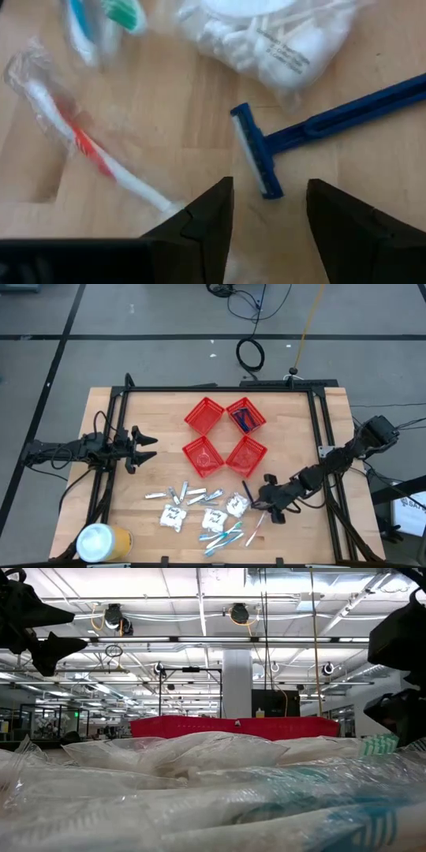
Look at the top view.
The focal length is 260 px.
Prompt: Is the red-striped toothbrush at (86, 146) to your left, gripper-wise?
A) Yes
B) No
Response: A) Yes

Prompt: Operator question: how far should I jog the arm left/right and up/down to center on the sachet at (266, 35)?
A) left: 0.1 inches, up: 2.4 inches
B) left: 0.1 inches, down: 2.4 inches
Response: A) left: 0.1 inches, up: 2.4 inches

Prompt: How far is the dark blue razor at (262, 161) displaced vertically from the end effector's aim, in the end effector frame? [inches]
Response: Up: 0.4 inches.

Prompt: the depth at the sachet at (266, 35)?
A) 4.3 inches
B) 2.3 inches
Response: A) 4.3 inches

Prompt: In the gripper's frame of reference, is the red-striped toothbrush at (86, 146) up or down from the jaws' axis, and how much? [inches]
Response: Up: 0.3 inches.

Prompt: The dark blue razor at (262, 161) — depth?
A) 2.9 inches
B) 6.2 inches
C) 4.2 inches
Response: C) 4.2 inches

